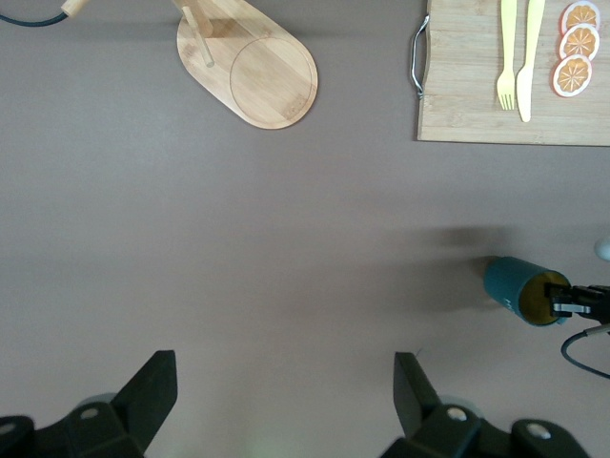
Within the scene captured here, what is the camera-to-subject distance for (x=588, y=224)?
2.013 feet

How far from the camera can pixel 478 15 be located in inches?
20.81

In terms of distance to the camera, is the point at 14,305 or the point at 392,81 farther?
the point at 14,305

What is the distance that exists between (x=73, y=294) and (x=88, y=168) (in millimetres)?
209

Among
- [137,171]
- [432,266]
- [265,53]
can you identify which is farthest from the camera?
[432,266]

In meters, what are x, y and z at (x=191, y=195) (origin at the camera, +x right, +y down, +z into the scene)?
(-0.184, -0.060, 0.580)

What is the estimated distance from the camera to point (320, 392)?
0.654 metres

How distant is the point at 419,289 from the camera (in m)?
0.624

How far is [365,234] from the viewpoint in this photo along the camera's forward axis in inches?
23.71

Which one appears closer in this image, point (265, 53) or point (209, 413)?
point (265, 53)

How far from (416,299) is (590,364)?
0.354 meters

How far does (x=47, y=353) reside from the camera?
621 mm

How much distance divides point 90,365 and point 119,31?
53.8cm

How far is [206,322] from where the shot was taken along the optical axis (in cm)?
62.1

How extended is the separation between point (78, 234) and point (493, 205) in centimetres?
67.0

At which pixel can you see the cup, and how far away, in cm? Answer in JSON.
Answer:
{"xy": [519, 286], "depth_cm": 51.5}

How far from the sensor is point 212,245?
0.596 metres

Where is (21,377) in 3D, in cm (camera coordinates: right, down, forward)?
(-49.1, 24.7, 62.8)
